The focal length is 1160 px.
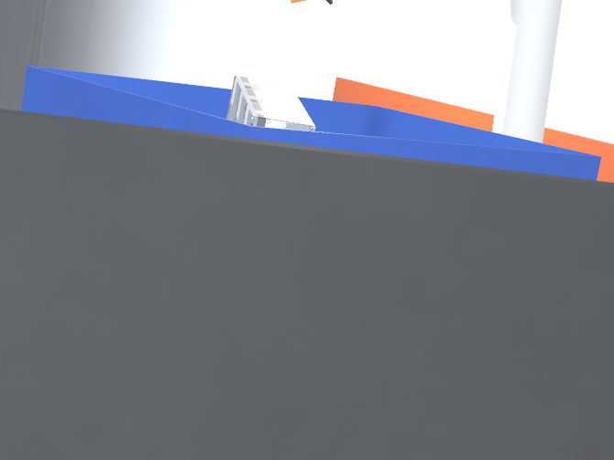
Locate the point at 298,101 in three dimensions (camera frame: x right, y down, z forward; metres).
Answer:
(-0.010, -0.150, 1.354)

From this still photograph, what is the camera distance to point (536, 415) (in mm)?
681

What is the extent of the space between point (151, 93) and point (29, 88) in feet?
0.576

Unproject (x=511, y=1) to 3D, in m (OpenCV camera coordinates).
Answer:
(0.311, -0.348, 1.750)

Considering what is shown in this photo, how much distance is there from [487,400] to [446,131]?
1025 millimetres

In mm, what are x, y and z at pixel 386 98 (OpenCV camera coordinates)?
(175, -292, 2552)

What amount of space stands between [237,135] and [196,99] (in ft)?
1.488

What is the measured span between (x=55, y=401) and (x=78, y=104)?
2.481 feet

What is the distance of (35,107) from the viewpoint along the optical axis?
1.325 meters

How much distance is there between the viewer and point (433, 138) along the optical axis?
1.672 meters

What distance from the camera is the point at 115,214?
54.2 cm

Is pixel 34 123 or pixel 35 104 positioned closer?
pixel 34 123

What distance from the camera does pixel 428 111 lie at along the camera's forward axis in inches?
94.23

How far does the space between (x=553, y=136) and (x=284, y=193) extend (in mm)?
1519

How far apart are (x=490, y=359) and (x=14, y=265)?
27.7cm

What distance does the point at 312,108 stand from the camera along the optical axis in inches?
65.25

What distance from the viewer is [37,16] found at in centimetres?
146.5

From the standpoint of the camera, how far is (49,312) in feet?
1.768

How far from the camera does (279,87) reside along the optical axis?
141.1 centimetres
